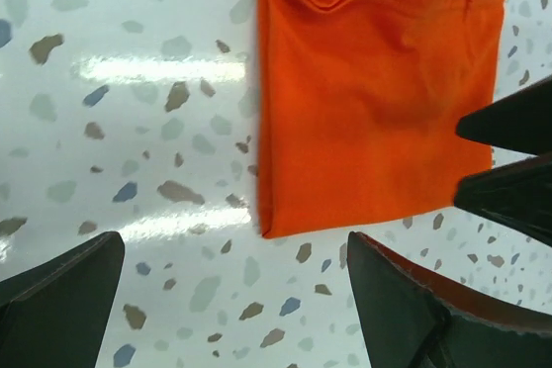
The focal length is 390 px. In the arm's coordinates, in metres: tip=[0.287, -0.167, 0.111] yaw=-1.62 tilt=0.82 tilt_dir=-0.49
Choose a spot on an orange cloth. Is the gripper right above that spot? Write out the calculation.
Orange cloth: at (381, 25)
Spot straight below the gripper: (170, 197)
Gap right in the picture ≈ 0.146 m
Gap up in the picture ≈ 0.115 m
Picture right, in the arm's axes = (cos(yaw), sin(yaw)) = (cos(-1.62), sin(-1.62)) = (-0.049, -0.999)
Picture up, in the arm's axes = (-sin(yaw), cos(yaw)) = (0.999, -0.049)
Move = gap right × picture right + gap up × picture up = 0.146 × (-0.049, -0.999) + 0.115 × (0.999, -0.049) = (0.108, -0.151) m
New position = tip + move = (0.287, -0.167) + (0.108, -0.151) = (0.395, -0.318) m
Distance to move = √(0.108² + (-0.151)²) = 0.186 m
Lined up (within 0.02 m)? 0.186 ≥ 0.02, so no
